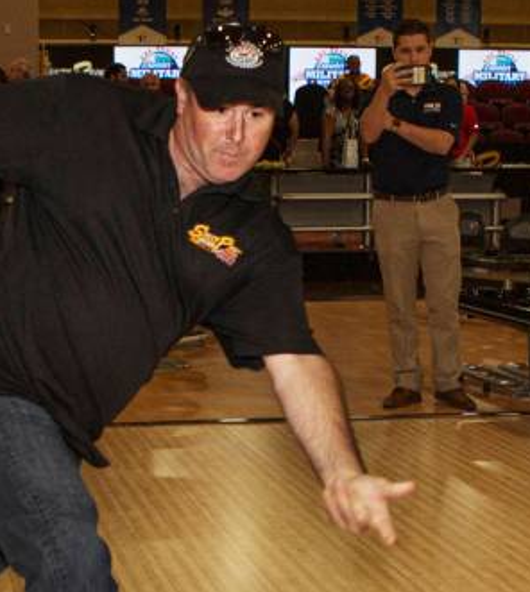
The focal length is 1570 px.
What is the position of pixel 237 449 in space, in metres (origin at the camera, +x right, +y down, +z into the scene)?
(-0.11, 0.62, 6.26)

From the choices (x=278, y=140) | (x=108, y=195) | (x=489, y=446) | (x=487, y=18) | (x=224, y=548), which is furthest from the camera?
(x=487, y=18)

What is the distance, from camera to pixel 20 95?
2745 millimetres

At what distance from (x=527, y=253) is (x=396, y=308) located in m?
2.04

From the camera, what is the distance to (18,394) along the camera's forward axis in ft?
9.08

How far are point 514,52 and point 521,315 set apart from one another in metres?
20.0

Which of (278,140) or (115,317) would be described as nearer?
(115,317)

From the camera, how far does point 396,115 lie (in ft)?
22.6

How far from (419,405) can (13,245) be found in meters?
4.63

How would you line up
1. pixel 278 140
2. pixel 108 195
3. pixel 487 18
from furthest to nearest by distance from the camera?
pixel 487 18 → pixel 278 140 → pixel 108 195

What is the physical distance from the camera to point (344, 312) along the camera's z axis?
1099cm

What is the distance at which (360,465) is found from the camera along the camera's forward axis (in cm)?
272

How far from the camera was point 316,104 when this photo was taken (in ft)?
49.9

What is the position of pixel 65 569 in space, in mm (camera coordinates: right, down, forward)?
(-336, 461, 2616)

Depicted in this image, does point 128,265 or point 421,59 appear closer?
point 128,265

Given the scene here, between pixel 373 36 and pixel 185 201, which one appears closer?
pixel 185 201

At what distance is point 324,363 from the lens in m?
2.89

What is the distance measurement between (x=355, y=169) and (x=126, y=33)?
44.1 feet

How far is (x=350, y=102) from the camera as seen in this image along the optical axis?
1346 centimetres

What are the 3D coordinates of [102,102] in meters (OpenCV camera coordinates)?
(-0.29, -0.34, 2.79)

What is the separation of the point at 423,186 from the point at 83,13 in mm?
25403

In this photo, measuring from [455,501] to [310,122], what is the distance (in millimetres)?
10045

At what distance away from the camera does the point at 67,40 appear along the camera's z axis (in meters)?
31.6
